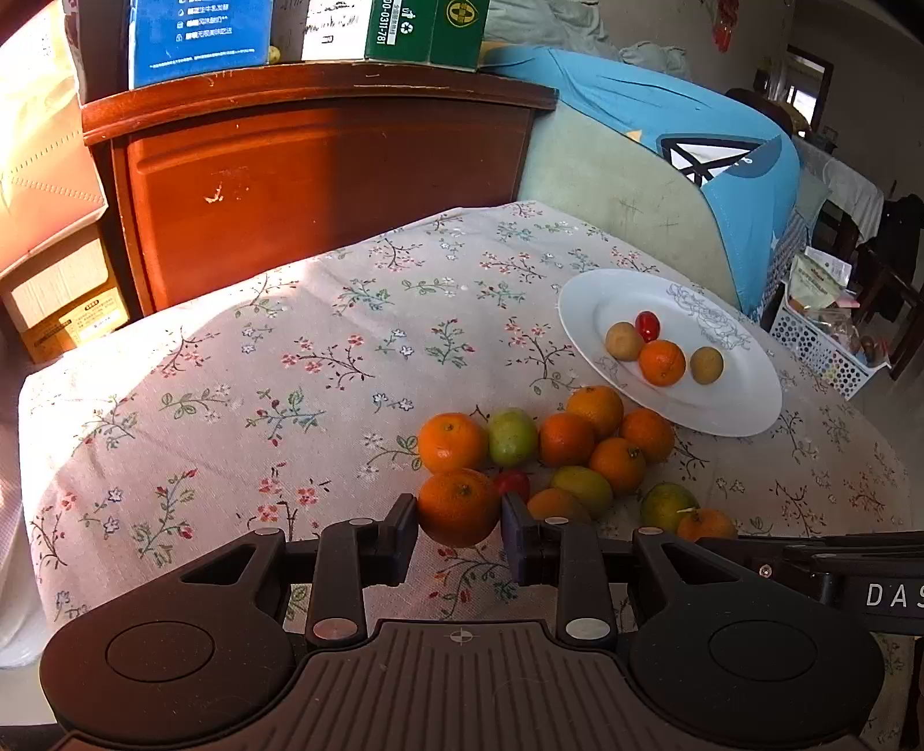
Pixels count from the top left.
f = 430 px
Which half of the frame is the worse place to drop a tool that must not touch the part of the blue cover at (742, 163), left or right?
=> Right.
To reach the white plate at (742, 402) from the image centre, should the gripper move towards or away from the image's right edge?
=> Towards.
